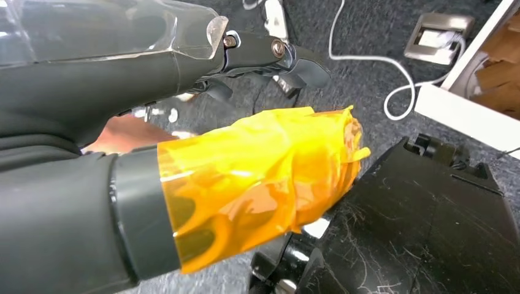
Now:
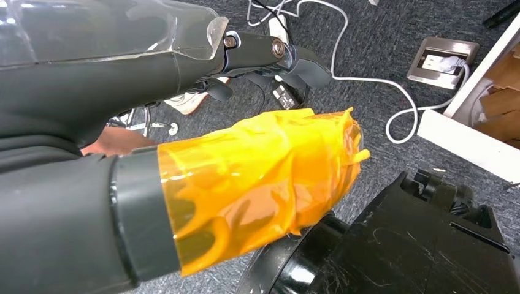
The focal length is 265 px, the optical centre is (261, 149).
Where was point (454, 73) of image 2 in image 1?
[450, 48]
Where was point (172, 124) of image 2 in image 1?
[172, 110]
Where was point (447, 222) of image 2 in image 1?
[448, 174]
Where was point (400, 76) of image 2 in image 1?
[397, 53]
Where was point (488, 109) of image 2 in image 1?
[483, 83]
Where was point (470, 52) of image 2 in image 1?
[465, 26]
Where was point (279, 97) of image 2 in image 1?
[278, 79]
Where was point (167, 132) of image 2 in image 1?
[167, 119]
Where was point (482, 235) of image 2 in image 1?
[479, 184]
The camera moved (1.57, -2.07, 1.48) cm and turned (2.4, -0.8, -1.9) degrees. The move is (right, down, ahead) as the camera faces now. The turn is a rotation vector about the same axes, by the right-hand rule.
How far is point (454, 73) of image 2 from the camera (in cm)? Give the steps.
Match in image 1: (450, 48)
Lens distortion: small
Corrected for the turn = (450, 48) rotated by (-2.4, 0.8, 1.9) degrees = (456, 66)
Parallax in y = 66 - 73 = -7 px, too small to triangulate
Depth ≈ 60.3 cm
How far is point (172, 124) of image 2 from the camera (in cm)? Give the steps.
Match in image 1: (172, 110)
Lens distortion: small
Corrected for the turn = (172, 110) rotated by (-2.4, 0.8, 1.9) degrees = (178, 119)
Parallax in x = 178 - 172 = 6 px, too small to triangulate
Depth ≈ 104.3 cm
